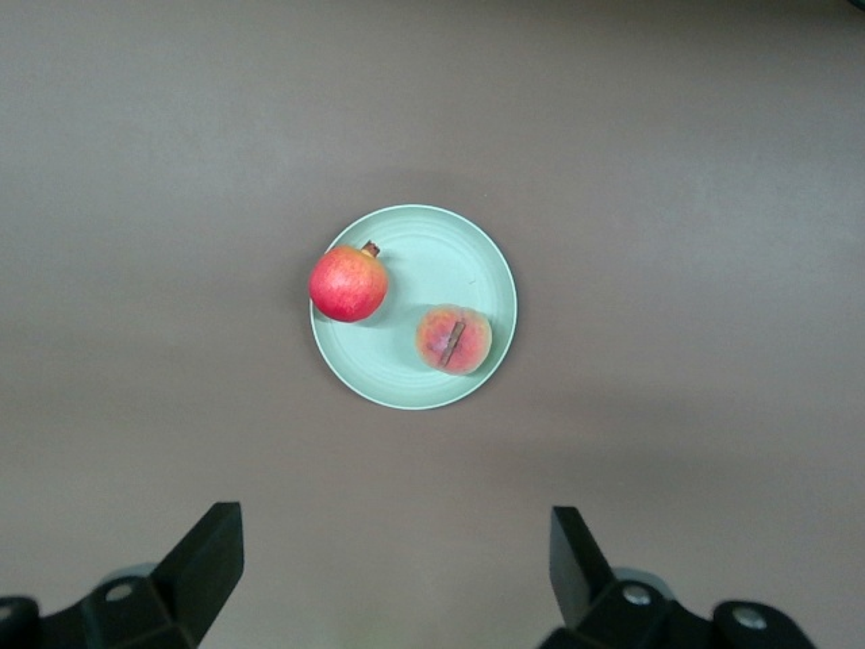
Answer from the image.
The forward distance from the fingertips along the gripper's axis to the green plate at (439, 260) is 435 mm.
Measured along the approach axis, the fingertips are short of the pomegranate at (346, 280) by 373 mm.
Along its own axes, the gripper should go toward the green plate by 19 mm right and 84 mm up.
In this camera frame, the fingers aim at the pomegranate at (346, 280) once they move up.
The arm's lateral step to align the jaws with the pomegranate at (346, 280) is 75 mm left.
